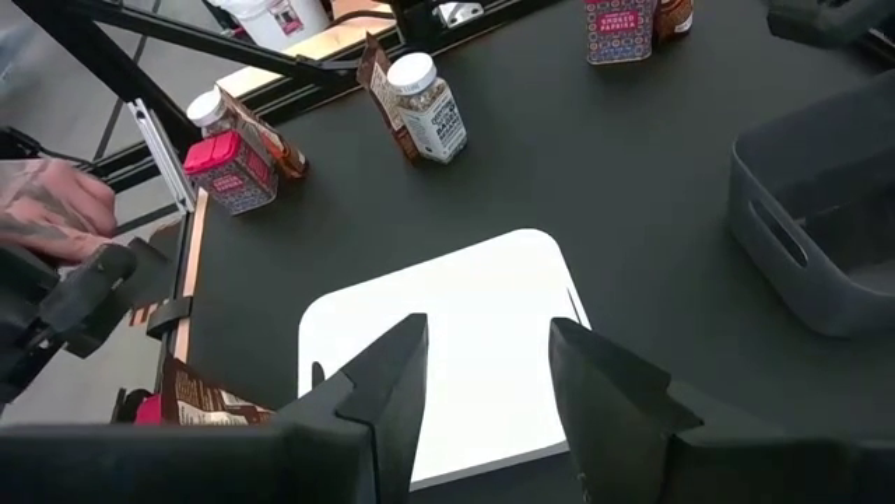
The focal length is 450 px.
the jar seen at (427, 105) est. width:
5.3 centimetres.
